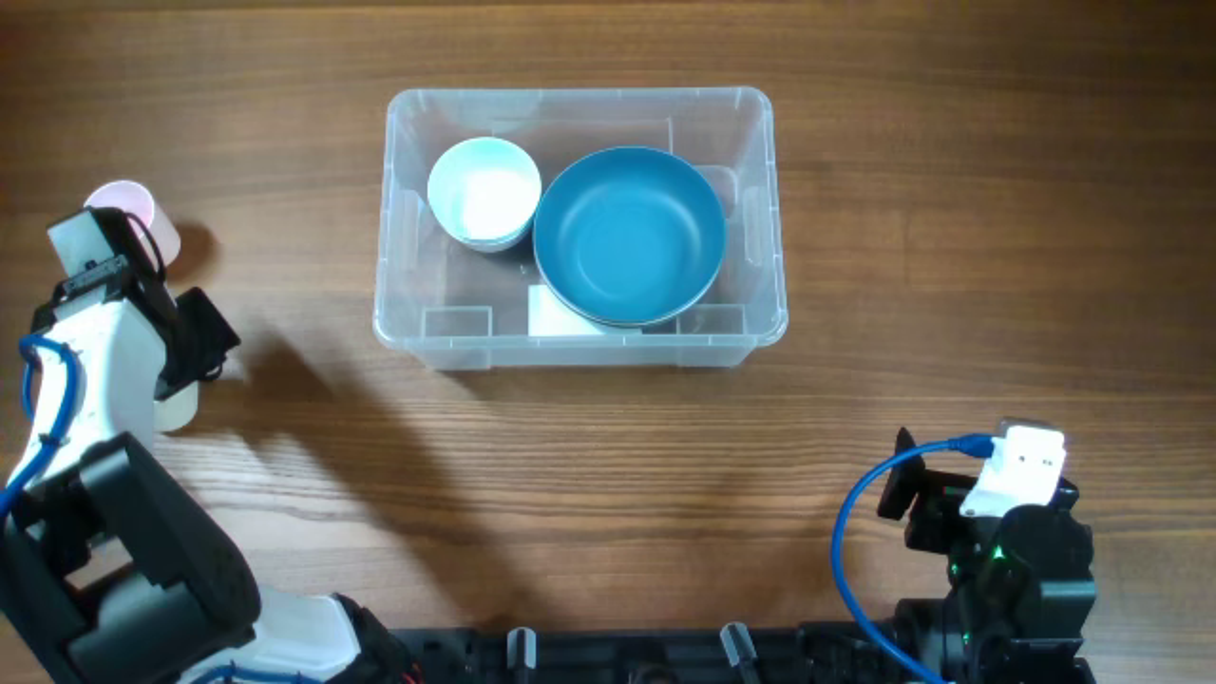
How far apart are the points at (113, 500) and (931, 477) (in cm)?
55.3
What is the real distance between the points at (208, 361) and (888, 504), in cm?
60.4
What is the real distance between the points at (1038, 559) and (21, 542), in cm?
56.8
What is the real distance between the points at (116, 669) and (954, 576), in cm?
54.4
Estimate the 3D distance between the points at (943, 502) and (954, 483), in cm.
1.9
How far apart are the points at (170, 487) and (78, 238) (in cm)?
30.6
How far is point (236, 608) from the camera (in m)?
0.457
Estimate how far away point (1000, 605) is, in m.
0.570
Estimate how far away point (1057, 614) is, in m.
0.535
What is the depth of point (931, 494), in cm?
66.1
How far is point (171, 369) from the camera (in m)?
0.737
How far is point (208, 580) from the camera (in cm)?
44.8
